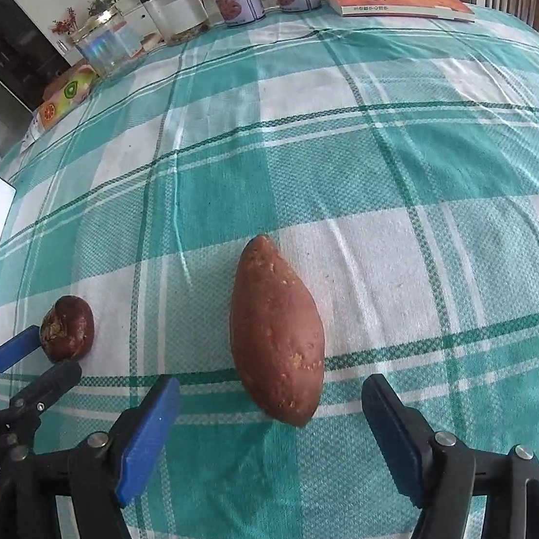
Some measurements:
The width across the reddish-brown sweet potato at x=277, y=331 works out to 4.0 cm.
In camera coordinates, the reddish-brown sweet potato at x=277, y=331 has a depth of 11.8 cm.
